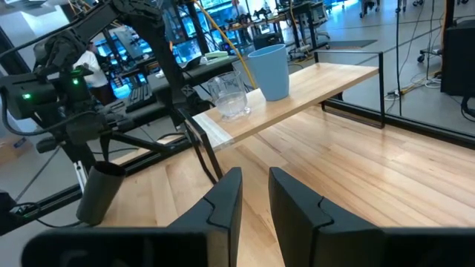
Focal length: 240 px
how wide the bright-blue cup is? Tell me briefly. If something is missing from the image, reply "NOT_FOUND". From the image, the width of the bright-blue cup is estimated at 7.2 cm.
